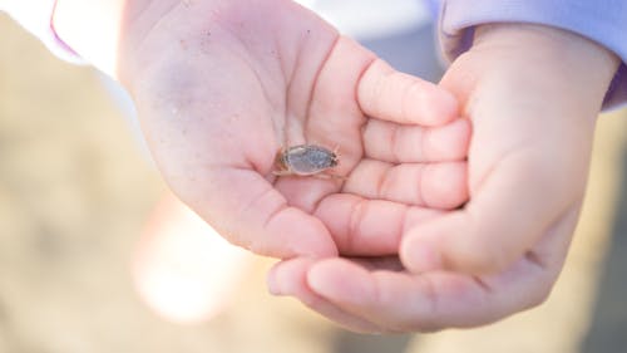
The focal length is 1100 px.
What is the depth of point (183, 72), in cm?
29.1
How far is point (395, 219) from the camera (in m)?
0.271
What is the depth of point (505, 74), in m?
0.271
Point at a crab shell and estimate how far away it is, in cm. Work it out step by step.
Position in the image: (305, 160)
Opposite edges: (276, 161), (336, 158)
Apparent size = √((336 - 276)² + (161 - 158)²) = 60 px
True size ≈ 1.6 cm
Depth = focal length · true size / apparent size = 1100 · 1.6 / 60 = 29.3 cm
